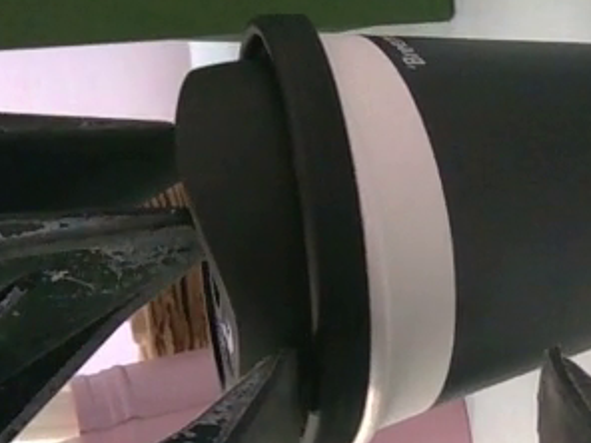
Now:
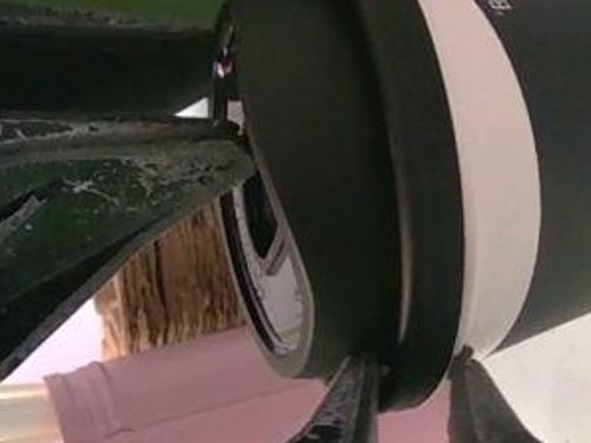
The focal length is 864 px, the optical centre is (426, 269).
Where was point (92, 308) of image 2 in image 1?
[129, 335]
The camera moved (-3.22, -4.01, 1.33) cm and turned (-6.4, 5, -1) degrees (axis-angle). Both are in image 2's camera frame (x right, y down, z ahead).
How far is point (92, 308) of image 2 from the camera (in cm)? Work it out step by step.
Match in image 1: (129, 335)
Lens distortion: small
With the camera's turn undone = (129, 335) rotated by (6.4, -5, 1) degrees = (42, 233)
Parallax in y = 233 - 308 = -75 px
Pixels from centre = 233 - 269 = -36 px
Depth = (focal length * move down - pixels from centre * move ahead) / parallax = (864 * (-4.01) - (-36) * 1.33) / (-75) = (-3464.64 - (-47.88)) / (-75) = -3416.76 / (-75) = 45.6 cm
